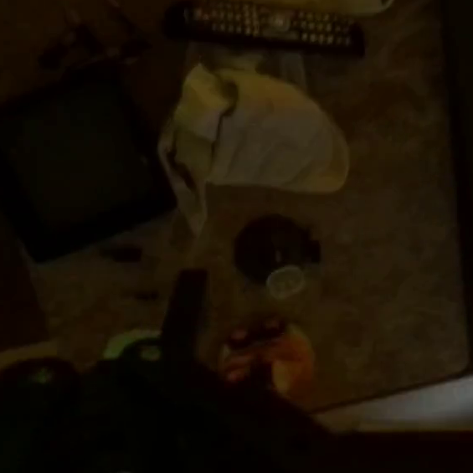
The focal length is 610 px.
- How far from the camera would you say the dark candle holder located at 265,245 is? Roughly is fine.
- Roughly 74 cm from the viewpoint.
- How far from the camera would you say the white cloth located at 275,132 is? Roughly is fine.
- Roughly 65 cm from the viewpoint.
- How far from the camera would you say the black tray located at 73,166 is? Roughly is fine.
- Roughly 69 cm from the viewpoint.
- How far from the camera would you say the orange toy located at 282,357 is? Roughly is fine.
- Roughly 75 cm from the viewpoint.
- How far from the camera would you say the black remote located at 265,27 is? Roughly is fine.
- Roughly 61 cm from the viewpoint.
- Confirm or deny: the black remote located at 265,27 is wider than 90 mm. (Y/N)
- N.
